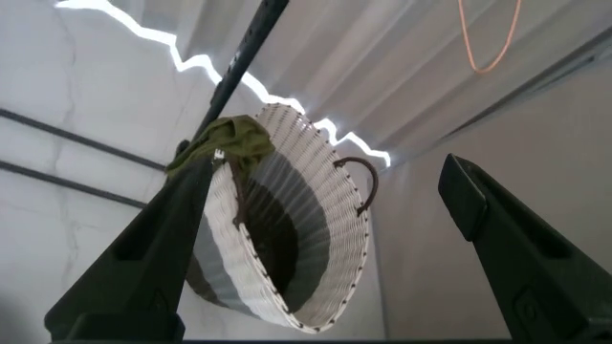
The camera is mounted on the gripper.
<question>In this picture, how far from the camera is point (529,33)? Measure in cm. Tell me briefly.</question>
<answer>The distance from the camera to point (529,33) is 110.9 cm.</answer>
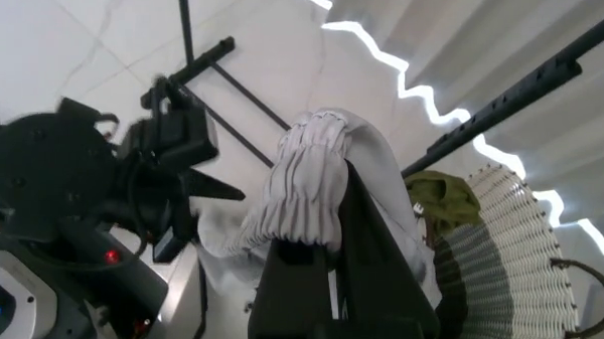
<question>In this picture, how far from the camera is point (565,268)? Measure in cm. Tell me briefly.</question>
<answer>The distance from the camera to point (565,268) is 62.7 cm.</answer>
